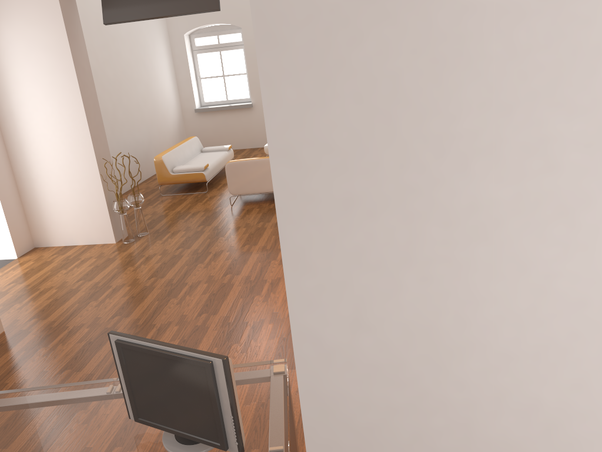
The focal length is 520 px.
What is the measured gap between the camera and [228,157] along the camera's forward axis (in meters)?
9.82

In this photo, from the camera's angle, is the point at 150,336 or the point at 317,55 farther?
the point at 150,336

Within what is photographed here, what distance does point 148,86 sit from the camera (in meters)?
10.3

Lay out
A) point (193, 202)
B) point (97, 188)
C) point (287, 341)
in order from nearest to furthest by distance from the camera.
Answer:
point (287, 341) < point (97, 188) < point (193, 202)

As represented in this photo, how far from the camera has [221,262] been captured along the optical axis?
555cm

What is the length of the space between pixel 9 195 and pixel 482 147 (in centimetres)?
666

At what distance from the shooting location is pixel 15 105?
240 inches

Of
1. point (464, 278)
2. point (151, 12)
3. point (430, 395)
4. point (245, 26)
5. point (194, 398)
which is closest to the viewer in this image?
point (464, 278)

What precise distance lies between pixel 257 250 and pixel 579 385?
4900 millimetres

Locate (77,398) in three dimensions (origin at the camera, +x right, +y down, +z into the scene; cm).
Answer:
(-96, 74, 223)

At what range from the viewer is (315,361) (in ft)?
3.39

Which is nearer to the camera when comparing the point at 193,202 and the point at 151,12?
the point at 151,12

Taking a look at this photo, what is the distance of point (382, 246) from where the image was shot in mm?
934

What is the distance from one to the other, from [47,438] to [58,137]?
4.93 m

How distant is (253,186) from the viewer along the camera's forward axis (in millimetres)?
7413

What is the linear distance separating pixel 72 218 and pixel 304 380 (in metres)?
6.16

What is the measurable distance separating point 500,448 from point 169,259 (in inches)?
201

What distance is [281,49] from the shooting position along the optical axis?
0.84 meters

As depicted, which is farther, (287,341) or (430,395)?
(287,341)

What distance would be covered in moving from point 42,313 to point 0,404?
2799 millimetres

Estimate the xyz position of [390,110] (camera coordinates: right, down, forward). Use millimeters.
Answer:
(146, -189, 853)

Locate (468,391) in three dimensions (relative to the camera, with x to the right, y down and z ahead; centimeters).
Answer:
(33, 32, 101)

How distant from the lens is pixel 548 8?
77 cm
